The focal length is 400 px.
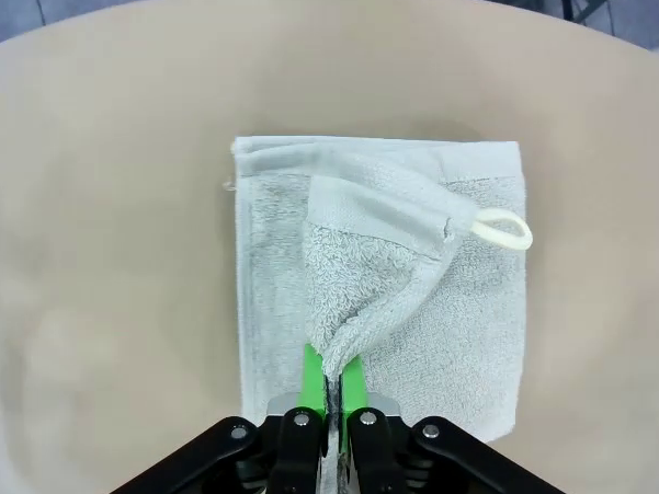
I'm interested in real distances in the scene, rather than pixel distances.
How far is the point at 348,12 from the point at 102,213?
0.601 feet

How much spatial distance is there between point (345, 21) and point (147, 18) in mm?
118

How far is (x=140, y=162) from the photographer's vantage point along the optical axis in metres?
0.20

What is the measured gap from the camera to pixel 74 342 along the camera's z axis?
21.4cm

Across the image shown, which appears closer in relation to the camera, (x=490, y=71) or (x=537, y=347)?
(x=490, y=71)

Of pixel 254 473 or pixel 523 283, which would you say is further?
pixel 523 283

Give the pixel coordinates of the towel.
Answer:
(410,306)

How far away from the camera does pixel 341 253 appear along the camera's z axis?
0.15 m

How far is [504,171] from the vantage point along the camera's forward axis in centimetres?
18.8

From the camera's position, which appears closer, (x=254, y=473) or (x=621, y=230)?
(x=254, y=473)

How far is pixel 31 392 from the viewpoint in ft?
0.71

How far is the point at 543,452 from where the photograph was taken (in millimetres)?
254

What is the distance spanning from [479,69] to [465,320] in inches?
5.78

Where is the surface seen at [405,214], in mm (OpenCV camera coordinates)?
(30, -13, 156)

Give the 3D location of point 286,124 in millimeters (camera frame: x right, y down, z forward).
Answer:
(-23, -66, 207)

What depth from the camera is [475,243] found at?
7.42 inches

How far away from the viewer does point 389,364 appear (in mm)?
187

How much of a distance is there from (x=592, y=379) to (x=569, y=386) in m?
0.02
